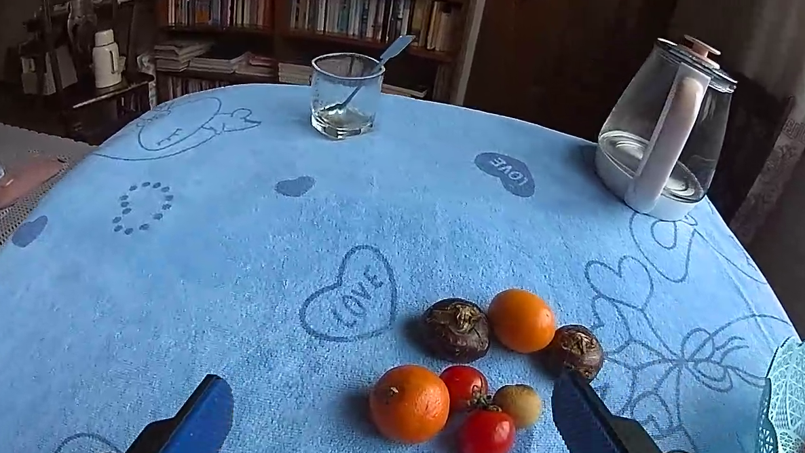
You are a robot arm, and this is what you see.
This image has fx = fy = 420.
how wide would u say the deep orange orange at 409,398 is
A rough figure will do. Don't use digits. four centimetres
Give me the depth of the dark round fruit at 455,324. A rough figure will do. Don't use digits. twenty-three centimetres
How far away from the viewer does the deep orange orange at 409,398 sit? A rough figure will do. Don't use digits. eighteen centimetres
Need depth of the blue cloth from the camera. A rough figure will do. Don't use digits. twenty-eight centimetres
